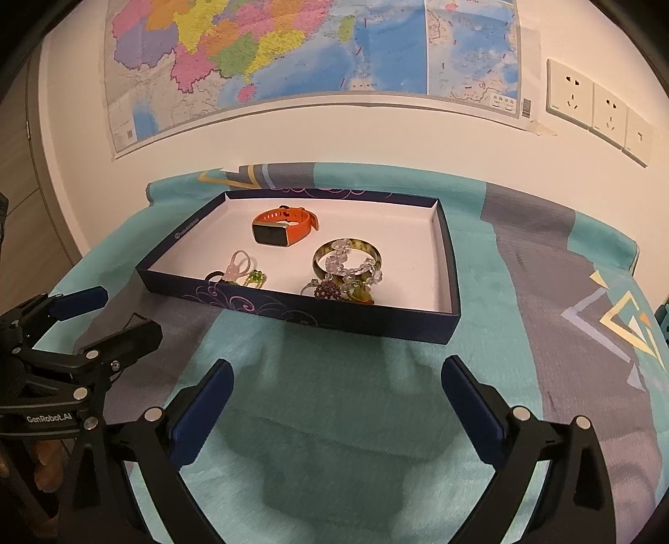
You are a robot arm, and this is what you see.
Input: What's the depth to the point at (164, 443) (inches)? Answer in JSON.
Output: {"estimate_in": 2.1}
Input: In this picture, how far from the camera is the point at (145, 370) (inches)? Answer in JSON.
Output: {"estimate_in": 6.2}
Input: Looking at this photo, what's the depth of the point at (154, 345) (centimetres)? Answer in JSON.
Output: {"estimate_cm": 11.6}
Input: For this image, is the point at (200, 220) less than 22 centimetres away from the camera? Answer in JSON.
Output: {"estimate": false}
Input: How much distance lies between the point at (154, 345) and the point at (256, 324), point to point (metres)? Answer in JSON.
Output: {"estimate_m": 0.086}
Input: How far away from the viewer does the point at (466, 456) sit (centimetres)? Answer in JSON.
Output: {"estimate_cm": 10.8}
